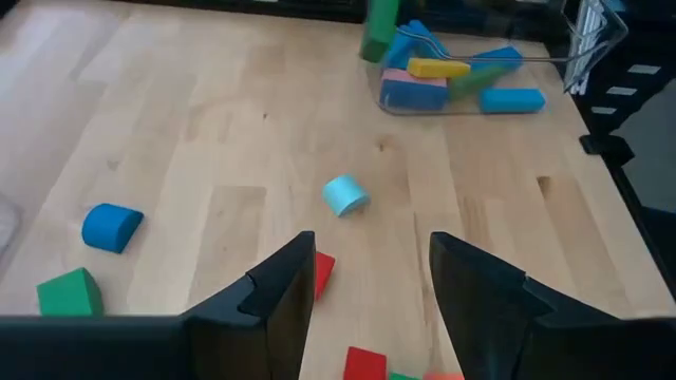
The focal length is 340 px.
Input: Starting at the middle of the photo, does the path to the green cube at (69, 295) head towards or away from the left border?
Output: Towards.
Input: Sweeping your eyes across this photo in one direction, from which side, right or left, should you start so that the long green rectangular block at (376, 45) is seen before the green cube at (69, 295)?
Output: Right.
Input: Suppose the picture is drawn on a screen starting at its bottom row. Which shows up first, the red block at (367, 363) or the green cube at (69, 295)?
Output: The red block.
